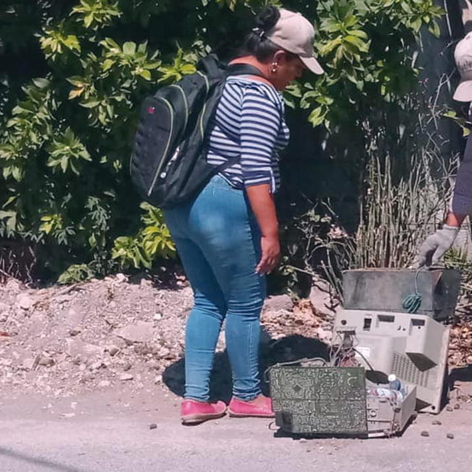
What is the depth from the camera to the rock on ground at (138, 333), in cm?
638.7
